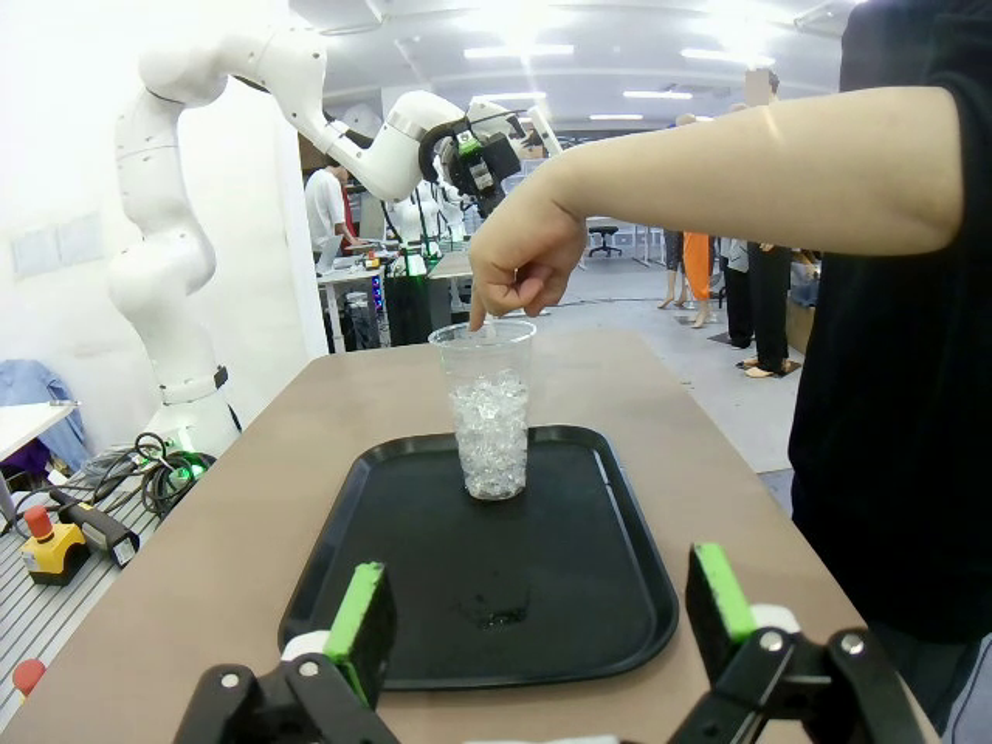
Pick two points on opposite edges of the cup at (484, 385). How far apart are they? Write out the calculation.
Physical size ≈ 15.1 cm
Edges: (484, 321), (484, 499)
Size in pixels = 499 − 321 = 178 px
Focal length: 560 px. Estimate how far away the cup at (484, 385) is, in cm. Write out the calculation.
Depth = focal length × physical size ÷ size in pixels = 560 × 15.1 ÷ 178 = 47.5 cm
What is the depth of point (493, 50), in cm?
468.5
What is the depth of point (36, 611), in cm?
51.8
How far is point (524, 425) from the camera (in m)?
0.463
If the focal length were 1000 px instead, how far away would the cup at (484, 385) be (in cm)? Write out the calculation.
Depth = focal length × physical size ÷ size in pixels = 1000 × 15.1 ÷ 178 = 84.8 cm
